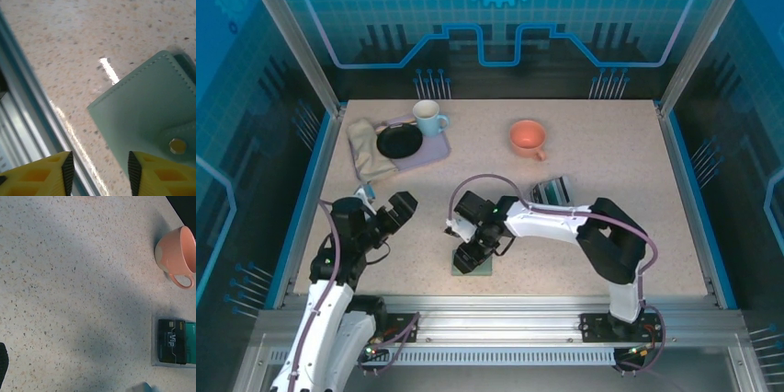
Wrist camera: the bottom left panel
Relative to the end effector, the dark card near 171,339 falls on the right.
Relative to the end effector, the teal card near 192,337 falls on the right.
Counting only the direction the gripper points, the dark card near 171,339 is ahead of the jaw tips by 26 cm.
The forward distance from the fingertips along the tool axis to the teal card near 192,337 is 27 cm.
